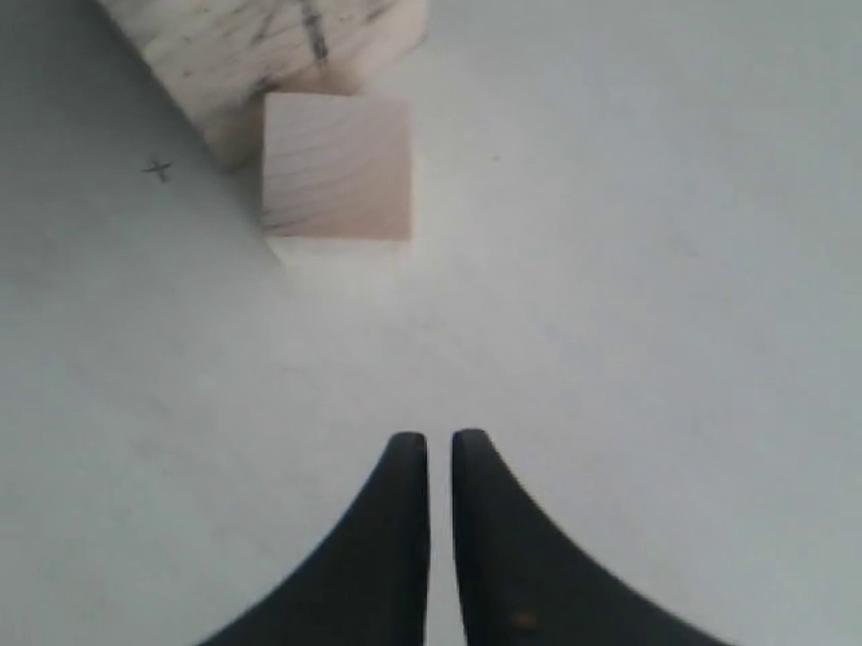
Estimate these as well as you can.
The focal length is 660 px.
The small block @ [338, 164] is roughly 3.8 centimeters across.
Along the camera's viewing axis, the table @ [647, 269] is 21.5 centimeters out.
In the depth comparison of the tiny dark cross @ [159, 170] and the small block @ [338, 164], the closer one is the small block.
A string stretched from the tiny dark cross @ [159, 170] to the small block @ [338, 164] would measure 7.1 centimeters.
